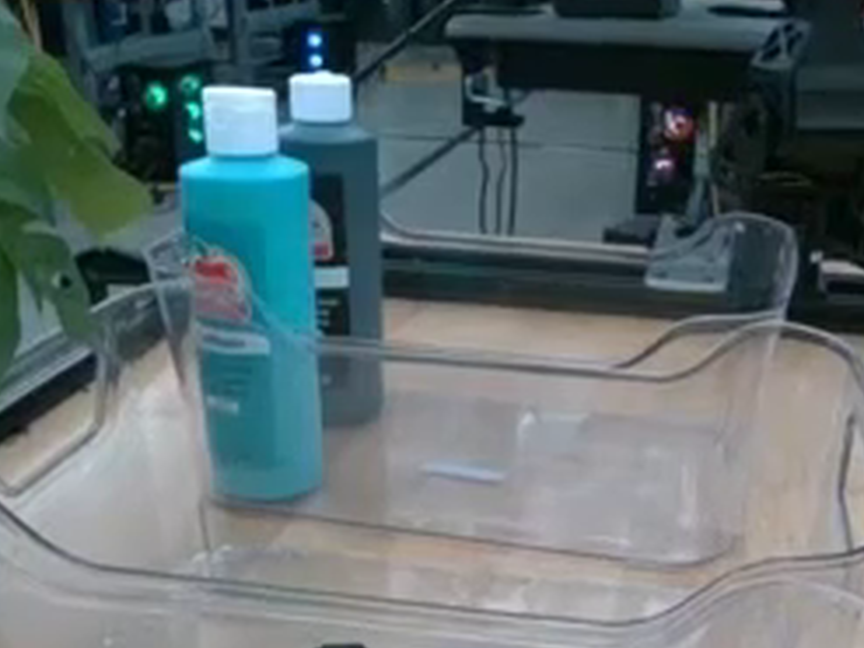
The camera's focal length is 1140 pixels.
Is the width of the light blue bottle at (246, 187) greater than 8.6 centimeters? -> no
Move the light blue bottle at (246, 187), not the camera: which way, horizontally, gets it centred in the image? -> right
